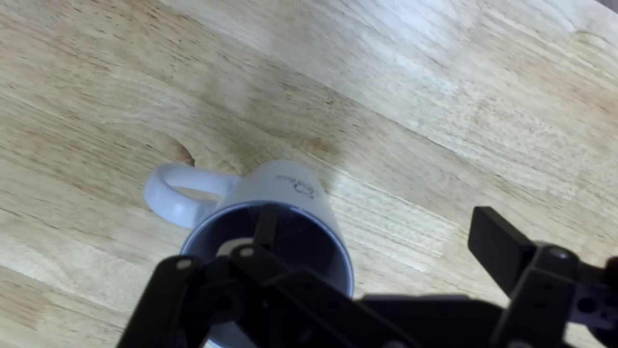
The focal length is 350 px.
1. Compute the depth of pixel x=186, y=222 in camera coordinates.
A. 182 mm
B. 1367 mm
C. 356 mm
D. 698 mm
A
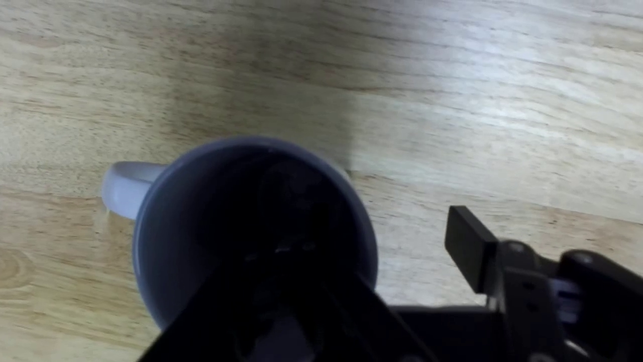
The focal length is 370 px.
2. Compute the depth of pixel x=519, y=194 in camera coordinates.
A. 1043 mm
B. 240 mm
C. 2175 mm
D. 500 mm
B
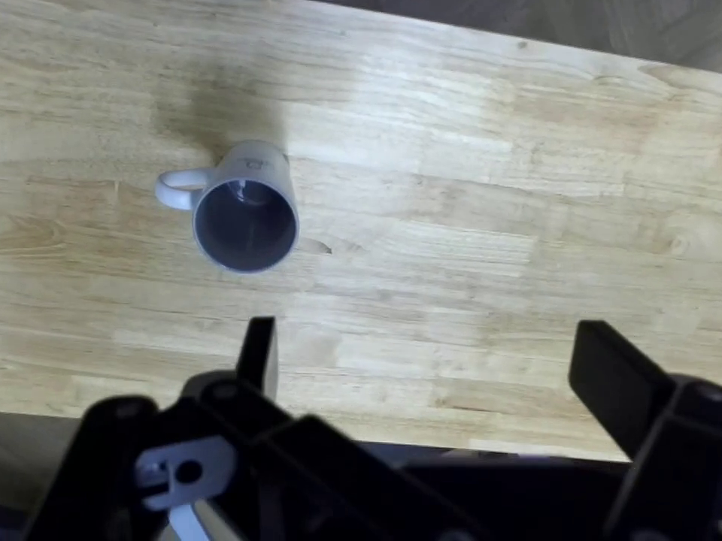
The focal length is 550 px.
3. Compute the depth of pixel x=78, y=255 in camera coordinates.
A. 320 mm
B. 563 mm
B
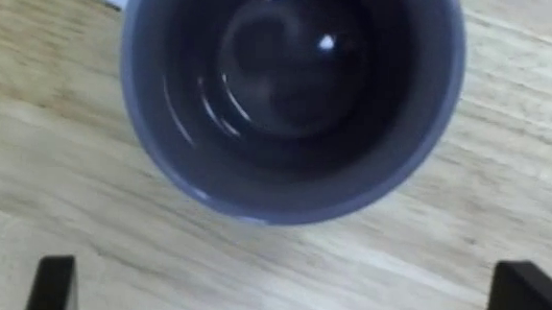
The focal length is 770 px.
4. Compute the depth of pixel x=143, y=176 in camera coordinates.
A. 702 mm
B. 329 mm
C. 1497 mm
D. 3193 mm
B
